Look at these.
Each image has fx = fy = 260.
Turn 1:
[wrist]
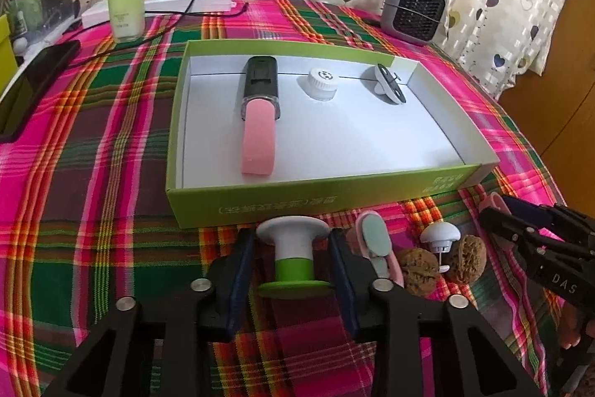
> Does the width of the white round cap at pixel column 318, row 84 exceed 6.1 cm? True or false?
False
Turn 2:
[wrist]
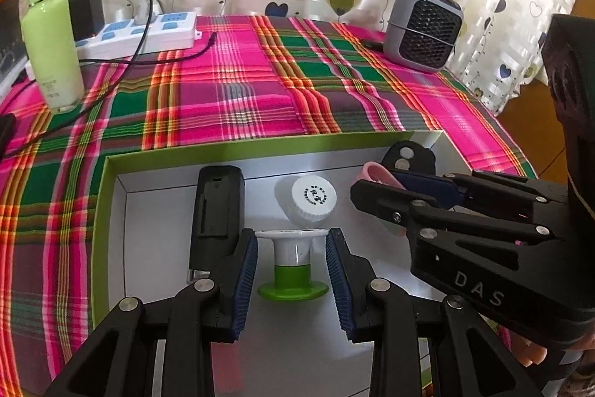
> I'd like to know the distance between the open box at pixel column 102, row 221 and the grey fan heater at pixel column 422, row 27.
39.6 cm
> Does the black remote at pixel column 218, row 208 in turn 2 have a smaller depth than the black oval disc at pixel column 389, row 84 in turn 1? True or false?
True
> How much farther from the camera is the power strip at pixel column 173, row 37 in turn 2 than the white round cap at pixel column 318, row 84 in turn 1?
4.5 cm
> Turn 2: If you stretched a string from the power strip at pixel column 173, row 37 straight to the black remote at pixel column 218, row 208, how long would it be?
23.1 cm
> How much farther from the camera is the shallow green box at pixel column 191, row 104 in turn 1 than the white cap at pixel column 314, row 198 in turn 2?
4.0 cm
